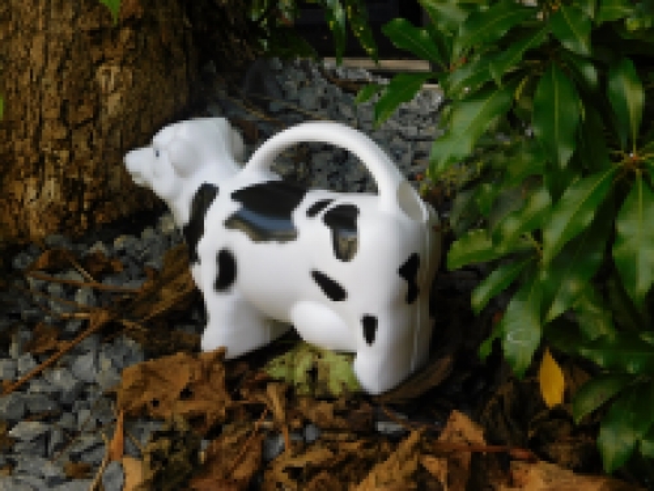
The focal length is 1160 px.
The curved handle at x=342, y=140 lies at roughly 38 inches from the camera.
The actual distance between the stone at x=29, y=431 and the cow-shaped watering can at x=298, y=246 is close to 11 inches.
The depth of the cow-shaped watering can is 38 inches.
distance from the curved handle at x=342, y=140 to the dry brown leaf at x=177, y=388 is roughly 10 inches
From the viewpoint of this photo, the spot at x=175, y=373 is 40 inches away.
